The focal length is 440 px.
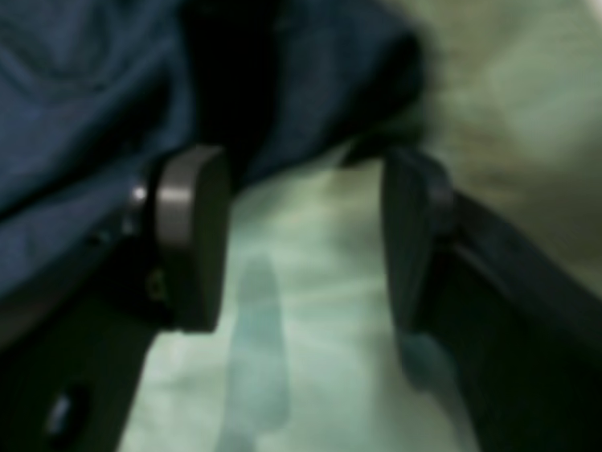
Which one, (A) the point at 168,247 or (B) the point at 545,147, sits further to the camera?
(B) the point at 545,147

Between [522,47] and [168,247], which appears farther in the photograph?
[522,47]

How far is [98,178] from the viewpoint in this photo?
162 mm

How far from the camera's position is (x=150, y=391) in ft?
0.499

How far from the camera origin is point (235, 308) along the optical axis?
0.147 m

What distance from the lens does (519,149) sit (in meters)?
0.122

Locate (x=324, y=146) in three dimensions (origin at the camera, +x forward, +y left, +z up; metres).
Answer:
(0.130, -0.007, 0.024)

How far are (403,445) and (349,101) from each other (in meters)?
0.096

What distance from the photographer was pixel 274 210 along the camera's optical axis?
0.471 ft

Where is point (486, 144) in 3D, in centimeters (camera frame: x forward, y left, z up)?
(12.5, -5.3, 2.4)

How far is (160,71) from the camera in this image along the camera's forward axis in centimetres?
15.3

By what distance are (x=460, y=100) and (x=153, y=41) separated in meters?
0.110

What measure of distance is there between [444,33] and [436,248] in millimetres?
88

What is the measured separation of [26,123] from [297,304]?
0.459 feet

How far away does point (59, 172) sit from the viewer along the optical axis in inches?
6.46

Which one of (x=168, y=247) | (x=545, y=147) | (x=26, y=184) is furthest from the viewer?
(x=26, y=184)

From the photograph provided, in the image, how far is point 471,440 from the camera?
0.373 feet

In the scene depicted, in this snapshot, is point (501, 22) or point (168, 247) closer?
point (168, 247)

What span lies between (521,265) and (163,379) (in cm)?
12.4

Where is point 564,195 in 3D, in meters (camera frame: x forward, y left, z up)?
(0.116, -0.070, 0.008)

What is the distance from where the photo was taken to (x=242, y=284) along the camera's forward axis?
5.79 inches

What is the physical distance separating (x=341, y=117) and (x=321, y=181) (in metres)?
0.021

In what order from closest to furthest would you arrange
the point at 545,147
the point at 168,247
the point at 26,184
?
the point at 168,247, the point at 545,147, the point at 26,184
